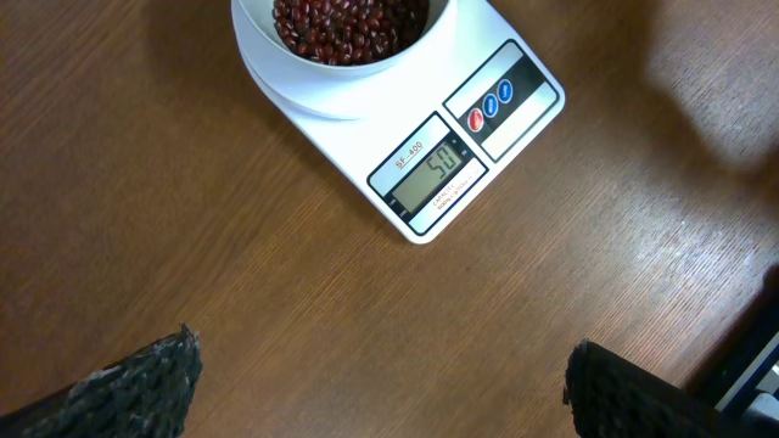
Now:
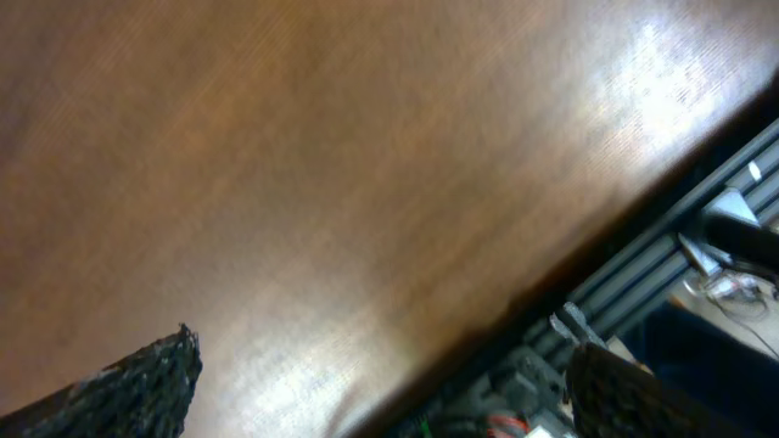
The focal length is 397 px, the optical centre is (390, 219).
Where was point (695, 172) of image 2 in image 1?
[722, 371]
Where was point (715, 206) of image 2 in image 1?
[753, 409]
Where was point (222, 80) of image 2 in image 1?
[300, 315]
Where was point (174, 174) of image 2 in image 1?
[254, 392]
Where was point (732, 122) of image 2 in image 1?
[741, 323]
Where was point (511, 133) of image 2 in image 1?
[540, 344]
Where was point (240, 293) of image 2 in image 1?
out of view
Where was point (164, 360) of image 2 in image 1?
on the gripper
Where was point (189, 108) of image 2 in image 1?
[272, 337]
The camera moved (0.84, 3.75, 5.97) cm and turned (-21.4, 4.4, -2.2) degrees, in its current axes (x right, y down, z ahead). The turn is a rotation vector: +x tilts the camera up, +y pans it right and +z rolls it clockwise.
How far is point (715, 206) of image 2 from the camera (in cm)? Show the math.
Match in image 1: (753, 409)
Lens distortion: small
With the camera's turn undone = (753, 409) rotated by (21.4, -4.4, 2.2) degrees = (666, 253)
Shift in x = 666 − 715 = -49 px
Pixels from centre = 666 − 390 = 276 px
Depth = (focal length × move right − pixels from centre × move ahead) ÷ shift = (397 × 0.84 − 276 × 5.97) ÷ (-49) = (333.48 − 1647.72) ÷ (-49) = -1314.24 ÷ (-49) = 26.8 cm
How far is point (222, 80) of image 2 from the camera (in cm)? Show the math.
Match in image 1: (300, 315)
Lens distortion: small
With the camera's turn undone = (300, 315) rotated by (21.4, -4.4, 2.2) degrees = (268, 161)
Shift in y = 161 − 80 = 81 px
Pixels from centre = 161 − 219 = -58 px
Depth = (focal length × move down − pixels from centre × move ahead) ÷ shift = (397 × 3.75 − (-58) × 5.97) ÷ 81 = (1488.75 − (-346.26)) ÷ 81 = 1835.01 ÷ 81 = 22.7 cm
